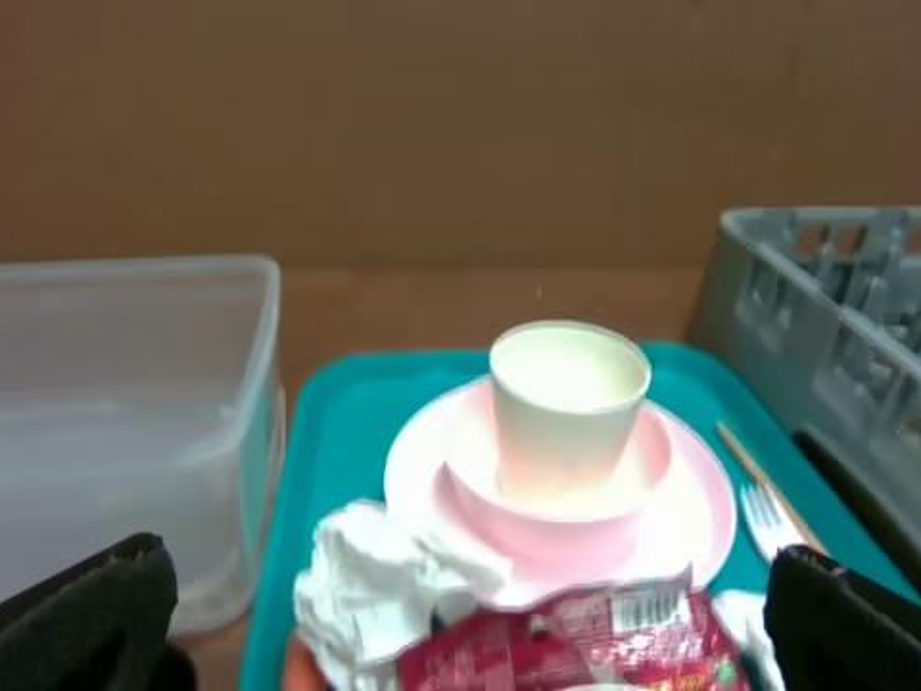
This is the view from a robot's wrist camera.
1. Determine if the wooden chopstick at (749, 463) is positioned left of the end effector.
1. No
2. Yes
1
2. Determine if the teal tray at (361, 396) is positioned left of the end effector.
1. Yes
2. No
1
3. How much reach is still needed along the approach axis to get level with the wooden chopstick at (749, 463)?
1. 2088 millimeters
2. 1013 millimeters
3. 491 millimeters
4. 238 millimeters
4
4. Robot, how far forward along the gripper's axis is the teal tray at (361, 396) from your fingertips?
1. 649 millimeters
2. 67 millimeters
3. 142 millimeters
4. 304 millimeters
4
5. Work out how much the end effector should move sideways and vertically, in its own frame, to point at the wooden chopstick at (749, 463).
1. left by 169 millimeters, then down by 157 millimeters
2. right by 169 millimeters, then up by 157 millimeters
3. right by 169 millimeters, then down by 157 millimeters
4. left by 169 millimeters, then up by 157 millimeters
3
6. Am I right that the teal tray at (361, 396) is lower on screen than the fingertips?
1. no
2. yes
1
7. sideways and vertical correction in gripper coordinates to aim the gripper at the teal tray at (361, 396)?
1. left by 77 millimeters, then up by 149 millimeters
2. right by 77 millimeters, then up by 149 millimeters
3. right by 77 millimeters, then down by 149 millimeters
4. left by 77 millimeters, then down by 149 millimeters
4
